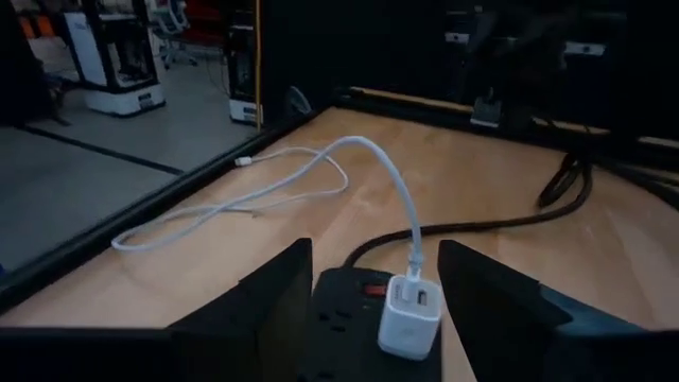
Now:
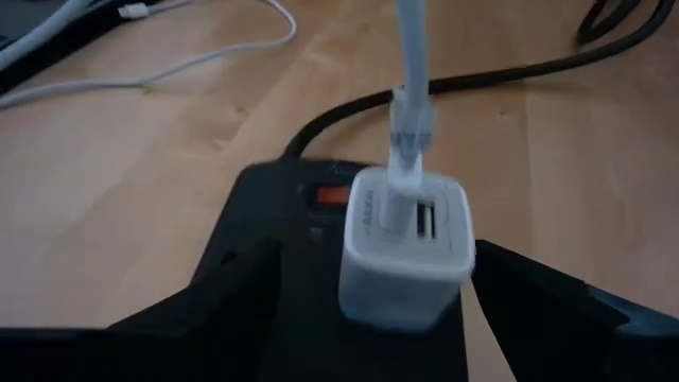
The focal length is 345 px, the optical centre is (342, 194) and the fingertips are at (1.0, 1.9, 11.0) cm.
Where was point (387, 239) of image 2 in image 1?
[405, 304]
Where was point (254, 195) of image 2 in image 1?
[334, 286]
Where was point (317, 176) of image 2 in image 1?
[366, 278]
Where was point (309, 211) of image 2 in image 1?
[362, 296]
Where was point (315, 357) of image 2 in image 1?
[367, 368]
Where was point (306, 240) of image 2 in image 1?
[361, 311]
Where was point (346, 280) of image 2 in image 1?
[386, 326]
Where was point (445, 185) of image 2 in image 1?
[431, 284]
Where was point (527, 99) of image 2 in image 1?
[500, 242]
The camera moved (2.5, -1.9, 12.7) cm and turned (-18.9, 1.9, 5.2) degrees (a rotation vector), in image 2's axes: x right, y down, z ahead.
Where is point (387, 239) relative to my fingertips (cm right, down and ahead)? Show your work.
Match in image 1: (405, 304)
Lens distortion: small
With the camera's turn undone = (405, 304) rotated by (18.9, -1.9, -5.2) degrees = (395, 181)
Shift in y = 181 - 239 = -58 px
Pixels from centre = 181 - 194 = -13 px
Depth = (focal length * move down - pixels from centre * move ahead) / shift = (345 * (-1.9) - (-13) * 12.7) / (-58) = (-655.5 - (-165.1)) / (-58) = -490.4 / (-58) = 8.5 cm
Right of the camera = (x - centre x) * depth / focal length = (387 - 342) * 8.5 / 345 = 1.1 cm
Down from the camera = (y - centre y) * depth / focal length = (239 - 194) * 8.5 / 345 = 1.1 cm
Offset = (right, down, depth) - fingertips = (1.1, 1.1, 8.5) - (1.0, 1.9, 11.0) = (0.1, -0.8, -2.5) cm
Would closing now pinch that exact spot? maybe
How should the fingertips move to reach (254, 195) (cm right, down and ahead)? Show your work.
Match in image 1: (334, 286)
Lens distortion: small
With the camera's turn undone = (334, 286) rotated by (18.9, -1.9, -5.2) degrees = (326, 171)
Shift in x = 326 - 254 = 72 px
Pixels from centre = 326 - 342 = -16 px
Depth = (focal length * move right - pixels from centre * move ahead) / shift = (345 * 2.5 - (-16) * 12.7) / 72 = (862.5 - (-203.2)) / 72 = 1065.7 / 72 = 14.8 cm
Right of the camera = (x - centre x) * depth / focal length = (254 - 342) * 14.8 / 345 = -3.8 cm
Down from the camera = (y - centre y) * depth / focal length = (195 - 194) * 14.8 / 345 = 0.0 cm
Offset = (right, down, depth) - fingertips = (-3.8, 0.0, 14.8) - (1.0, 1.9, 11.0) = (-4.8, -1.9, 3.8) cm
Would closing now pinch that exact spot? no
